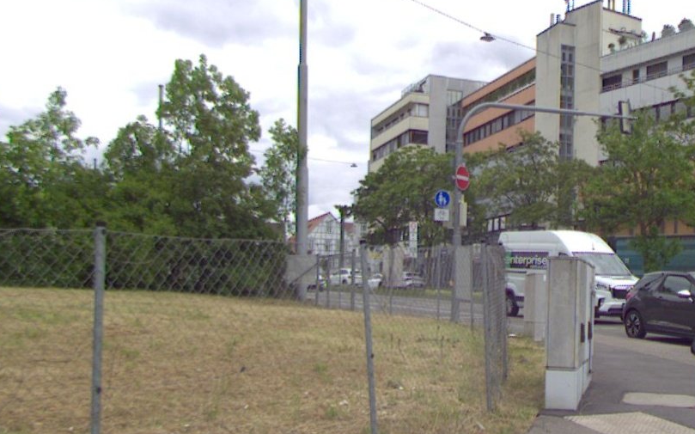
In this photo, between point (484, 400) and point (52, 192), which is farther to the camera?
point (52, 192)

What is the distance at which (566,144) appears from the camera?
77.7 m

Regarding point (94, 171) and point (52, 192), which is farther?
point (94, 171)

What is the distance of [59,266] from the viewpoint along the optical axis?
23493 mm

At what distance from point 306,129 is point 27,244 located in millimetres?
8775

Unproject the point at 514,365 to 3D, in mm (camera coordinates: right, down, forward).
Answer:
(2146, 1843, 10729)

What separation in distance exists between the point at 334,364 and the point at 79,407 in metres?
3.36

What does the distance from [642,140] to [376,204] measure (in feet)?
166

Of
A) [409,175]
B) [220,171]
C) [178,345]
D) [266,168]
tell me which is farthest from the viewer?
[409,175]

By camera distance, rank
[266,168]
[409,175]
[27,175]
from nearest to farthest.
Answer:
1. [27,175]
2. [266,168]
3. [409,175]

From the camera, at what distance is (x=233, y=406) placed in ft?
23.3

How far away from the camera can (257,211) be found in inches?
1024

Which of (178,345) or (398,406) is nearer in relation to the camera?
(398,406)

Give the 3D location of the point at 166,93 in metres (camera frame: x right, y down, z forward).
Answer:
(-5.54, -3.66, 27.85)

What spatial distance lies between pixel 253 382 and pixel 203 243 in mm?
16830

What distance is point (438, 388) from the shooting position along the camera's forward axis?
8.36 meters

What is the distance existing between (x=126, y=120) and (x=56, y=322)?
1616 centimetres

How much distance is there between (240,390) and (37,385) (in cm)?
164

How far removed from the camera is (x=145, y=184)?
24523mm

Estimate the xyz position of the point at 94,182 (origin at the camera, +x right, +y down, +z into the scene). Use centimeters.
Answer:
(-723, -91, 2603)

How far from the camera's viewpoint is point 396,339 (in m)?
12.2

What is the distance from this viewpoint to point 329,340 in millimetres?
11336

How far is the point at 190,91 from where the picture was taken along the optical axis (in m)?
27.1
